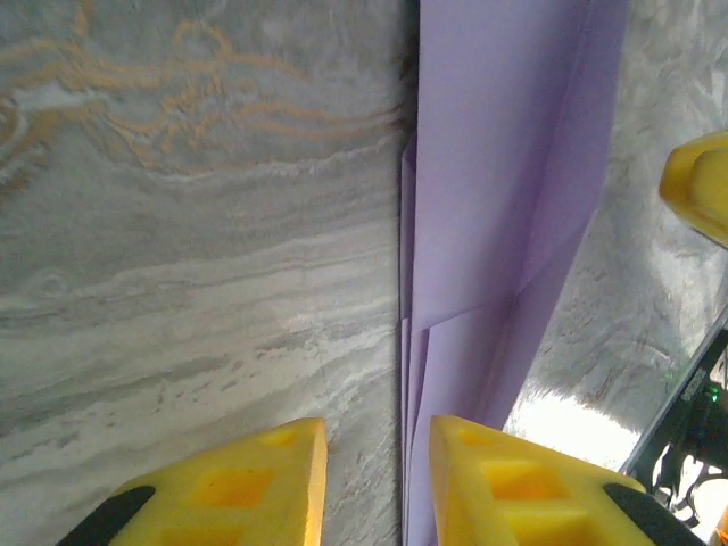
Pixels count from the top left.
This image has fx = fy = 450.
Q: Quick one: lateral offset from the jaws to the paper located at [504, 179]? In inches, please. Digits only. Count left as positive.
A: -1.6
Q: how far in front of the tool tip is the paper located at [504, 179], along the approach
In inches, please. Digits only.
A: 2.8
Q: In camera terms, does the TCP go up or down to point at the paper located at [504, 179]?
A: up
